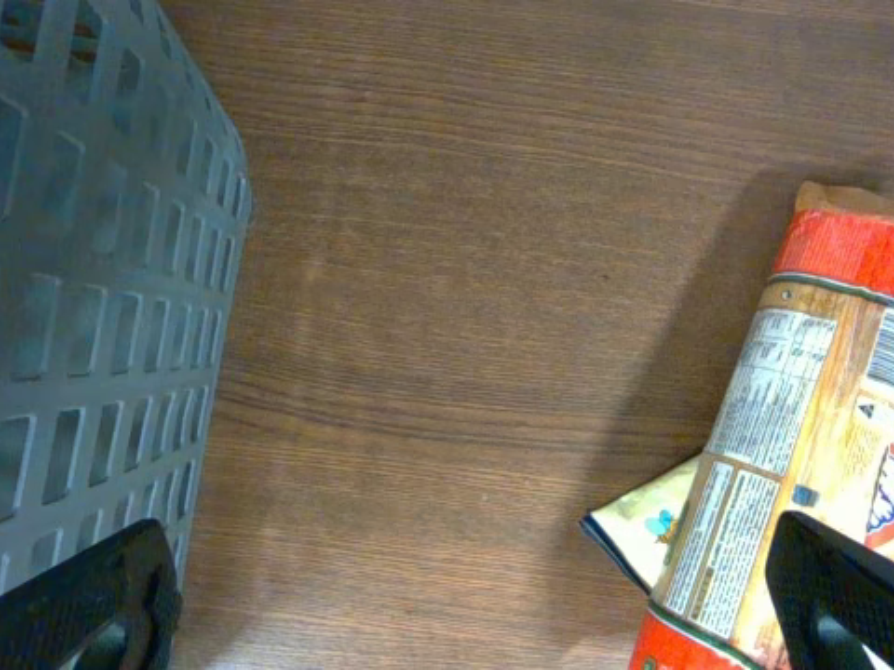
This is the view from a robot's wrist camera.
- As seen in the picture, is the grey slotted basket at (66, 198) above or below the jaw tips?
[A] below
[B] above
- [B] above
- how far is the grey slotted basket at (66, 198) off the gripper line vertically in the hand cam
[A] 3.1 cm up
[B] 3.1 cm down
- [A] 3.1 cm up
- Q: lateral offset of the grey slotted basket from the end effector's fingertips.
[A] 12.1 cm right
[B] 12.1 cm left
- [B] 12.1 cm left
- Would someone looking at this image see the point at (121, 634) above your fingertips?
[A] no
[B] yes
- [A] no
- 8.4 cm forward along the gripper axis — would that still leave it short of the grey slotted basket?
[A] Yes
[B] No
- [A] Yes
